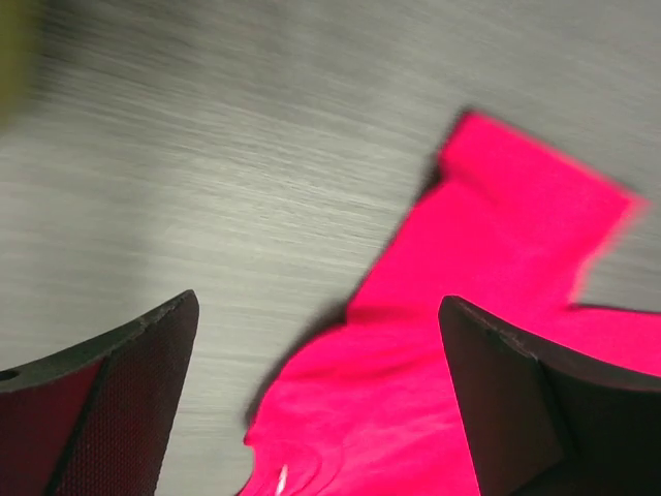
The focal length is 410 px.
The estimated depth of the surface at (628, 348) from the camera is 40.0 centimetres.
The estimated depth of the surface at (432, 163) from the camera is 25.1 centimetres.
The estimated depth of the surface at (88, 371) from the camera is 7.9 centimetres.
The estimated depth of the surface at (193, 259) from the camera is 25.6 centimetres.
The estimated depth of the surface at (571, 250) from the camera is 30.9 centimetres.
